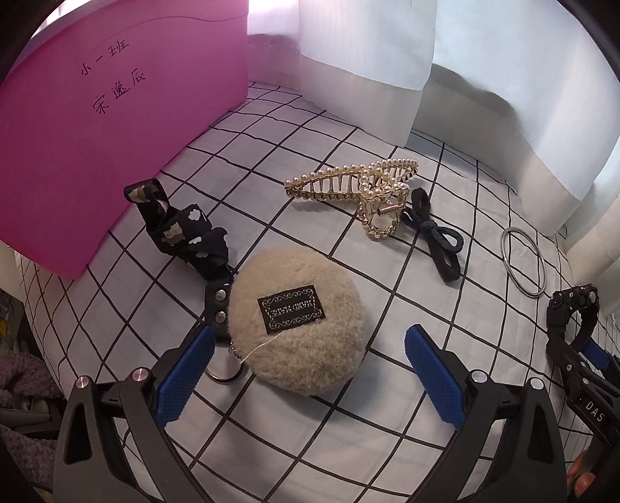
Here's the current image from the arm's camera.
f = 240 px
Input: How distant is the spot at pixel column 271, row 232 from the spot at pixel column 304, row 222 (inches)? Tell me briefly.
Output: About 1.0 inches.
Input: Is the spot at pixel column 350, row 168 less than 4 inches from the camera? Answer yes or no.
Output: No.
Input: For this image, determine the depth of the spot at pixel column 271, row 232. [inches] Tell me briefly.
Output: Depth: 6.4 inches.
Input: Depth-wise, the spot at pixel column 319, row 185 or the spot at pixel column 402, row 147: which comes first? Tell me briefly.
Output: The spot at pixel column 319, row 185, I think.
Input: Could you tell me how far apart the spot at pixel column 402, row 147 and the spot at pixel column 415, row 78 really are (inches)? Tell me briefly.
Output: Straight line: 3.1 inches.
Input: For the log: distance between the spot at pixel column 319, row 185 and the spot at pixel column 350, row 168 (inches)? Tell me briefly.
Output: Looks like 1.0 inches.
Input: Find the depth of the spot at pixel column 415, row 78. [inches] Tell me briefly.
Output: Its depth is about 5.8 inches.
